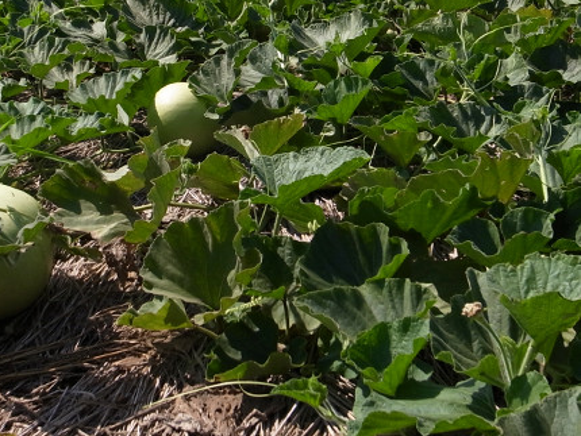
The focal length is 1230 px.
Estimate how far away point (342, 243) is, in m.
1.954
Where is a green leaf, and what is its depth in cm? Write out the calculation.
Position in the image: (422, 409)
Opposite edges: (353, 416), (493, 404)
Apparent span = sqrt((493 - 353)^2 + (416 - 404)^2) = 141 px
Real span: about 22.2 cm
Distance = focal length * real span / apparent span = 1230 * 22.2 / 141 = 193.7 cm
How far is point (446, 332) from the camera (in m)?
1.941
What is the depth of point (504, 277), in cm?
194.1
